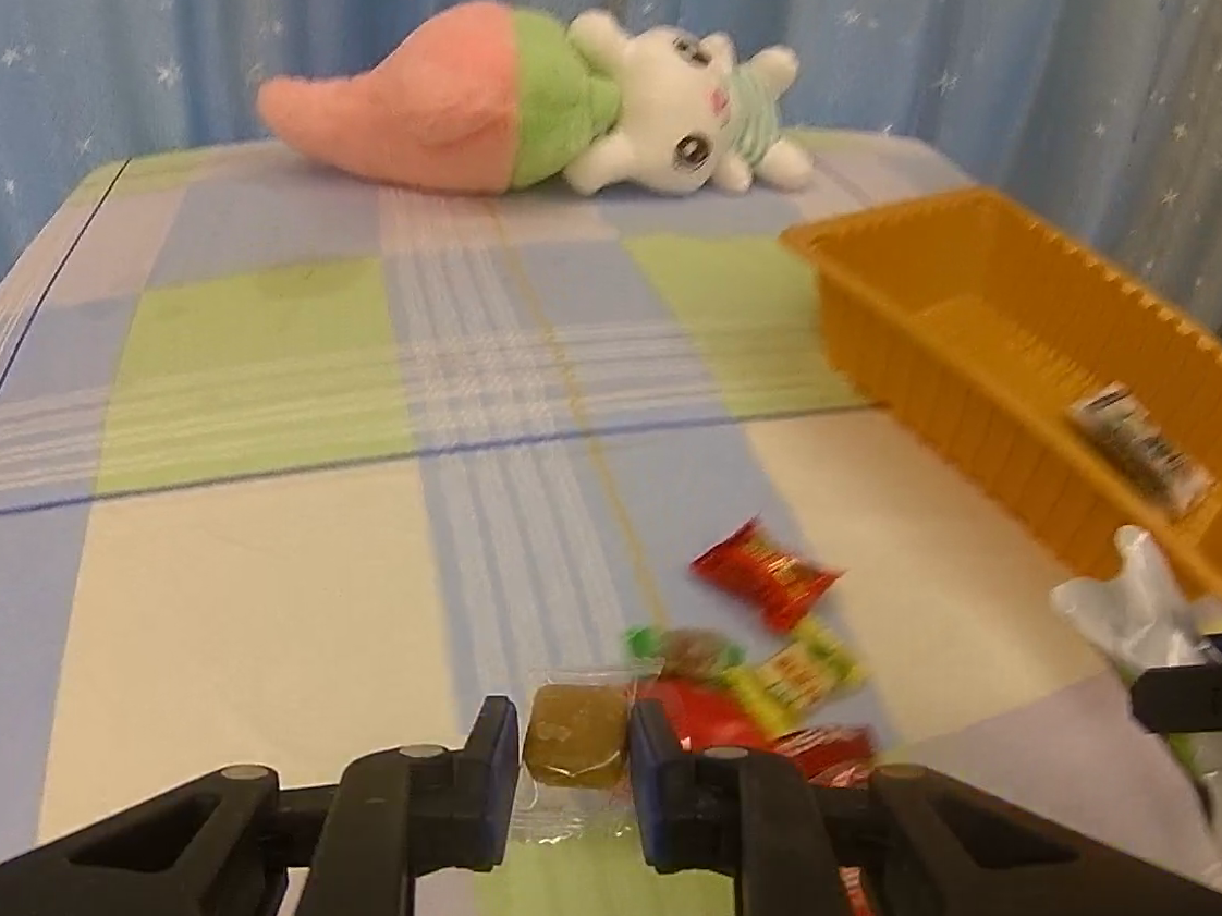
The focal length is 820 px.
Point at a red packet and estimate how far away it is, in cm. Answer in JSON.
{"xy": [744, 563], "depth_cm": 29.1}
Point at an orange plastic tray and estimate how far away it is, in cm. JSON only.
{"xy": [962, 313], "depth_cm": 45.5}
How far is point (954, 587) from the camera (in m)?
0.309
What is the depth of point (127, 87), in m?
0.575
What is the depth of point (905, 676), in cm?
27.8
